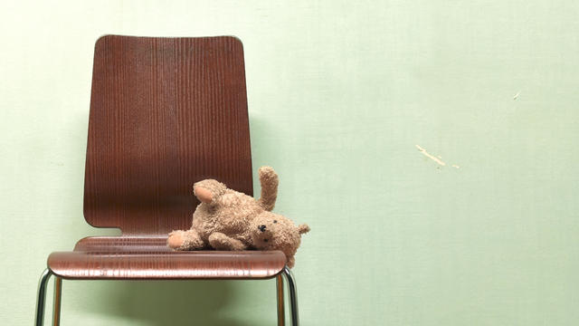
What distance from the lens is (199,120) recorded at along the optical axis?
115 centimetres

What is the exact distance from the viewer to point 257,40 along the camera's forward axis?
132cm

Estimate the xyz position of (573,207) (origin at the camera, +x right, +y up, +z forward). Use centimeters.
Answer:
(61, -10, 135)

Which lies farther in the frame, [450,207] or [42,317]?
[450,207]

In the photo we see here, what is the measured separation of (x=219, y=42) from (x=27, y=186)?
0.50 m

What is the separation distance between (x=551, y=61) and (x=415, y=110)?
1.05ft

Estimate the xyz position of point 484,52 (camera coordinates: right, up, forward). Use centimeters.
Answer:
(42, 24, 135)

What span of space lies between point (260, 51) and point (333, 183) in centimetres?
32

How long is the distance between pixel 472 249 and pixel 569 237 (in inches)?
8.4

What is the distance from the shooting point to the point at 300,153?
1.31m

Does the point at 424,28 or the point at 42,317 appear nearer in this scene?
the point at 42,317

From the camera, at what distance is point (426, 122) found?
4.38 feet

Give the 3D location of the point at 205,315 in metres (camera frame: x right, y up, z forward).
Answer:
(-0.17, -0.31, 1.28)

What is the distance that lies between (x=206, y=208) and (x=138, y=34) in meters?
0.45

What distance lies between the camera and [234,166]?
114cm

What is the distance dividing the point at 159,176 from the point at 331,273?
1.37ft

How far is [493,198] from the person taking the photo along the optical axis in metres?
1.34

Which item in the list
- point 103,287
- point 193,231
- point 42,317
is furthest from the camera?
point 103,287

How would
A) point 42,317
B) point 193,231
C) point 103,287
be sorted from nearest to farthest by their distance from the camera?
1. point 42,317
2. point 193,231
3. point 103,287

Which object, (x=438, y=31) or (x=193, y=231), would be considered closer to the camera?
(x=193, y=231)

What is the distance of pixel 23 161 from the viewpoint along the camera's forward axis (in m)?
1.27

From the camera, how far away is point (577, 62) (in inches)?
53.8

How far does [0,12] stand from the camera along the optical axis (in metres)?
1.29
